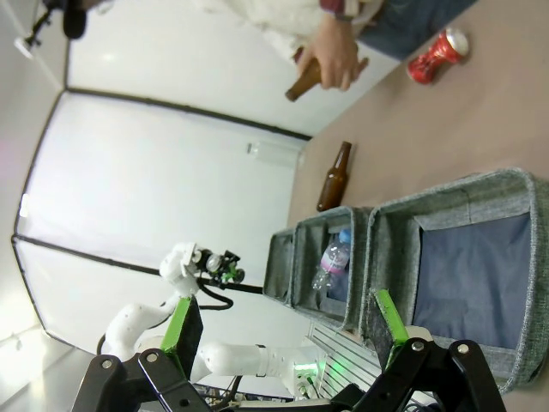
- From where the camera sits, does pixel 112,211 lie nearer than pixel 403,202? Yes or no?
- No.
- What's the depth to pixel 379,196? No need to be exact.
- Roughly 62 centimetres.
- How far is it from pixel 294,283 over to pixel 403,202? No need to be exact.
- Roughly 41 centimetres.
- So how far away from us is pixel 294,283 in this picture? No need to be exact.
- Roughly 75 centimetres.
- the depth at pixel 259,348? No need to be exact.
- Roughly 98 centimetres.
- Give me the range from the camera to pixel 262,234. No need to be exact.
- Roughly 158 centimetres.
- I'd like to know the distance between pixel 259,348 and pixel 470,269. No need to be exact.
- Roughly 80 centimetres.
